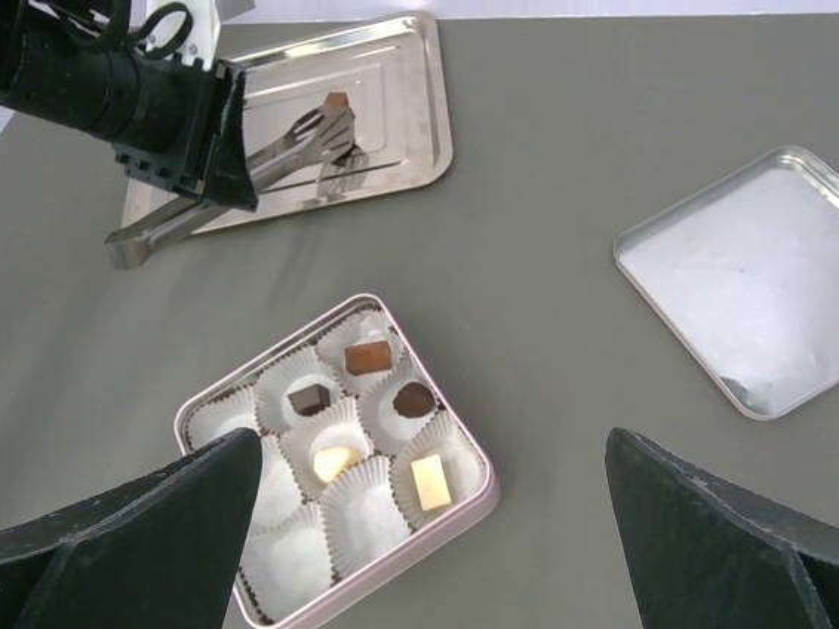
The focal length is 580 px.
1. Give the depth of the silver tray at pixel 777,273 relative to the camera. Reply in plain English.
Judging by eye, the silver tray at pixel 777,273 is 44.5 cm from the camera.
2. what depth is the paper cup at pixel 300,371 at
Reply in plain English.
Relative to the camera, the paper cup at pixel 300,371 sits at a depth of 45.7 cm.
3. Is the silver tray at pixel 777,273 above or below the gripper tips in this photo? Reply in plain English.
In the photo, the silver tray at pixel 777,273 is above the gripper tips.
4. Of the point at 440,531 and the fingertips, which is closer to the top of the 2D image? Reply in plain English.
The fingertips are nearer the top of the 2D image than the point at 440,531.
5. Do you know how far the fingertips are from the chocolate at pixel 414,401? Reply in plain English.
Distance from the claw tips to the chocolate at pixel 414,401 is estimated at 28.7 cm.
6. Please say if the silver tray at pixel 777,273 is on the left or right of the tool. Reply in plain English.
With respect to the fingers, the silver tray at pixel 777,273 is located on the right.
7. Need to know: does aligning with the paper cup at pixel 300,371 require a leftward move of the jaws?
Yep.
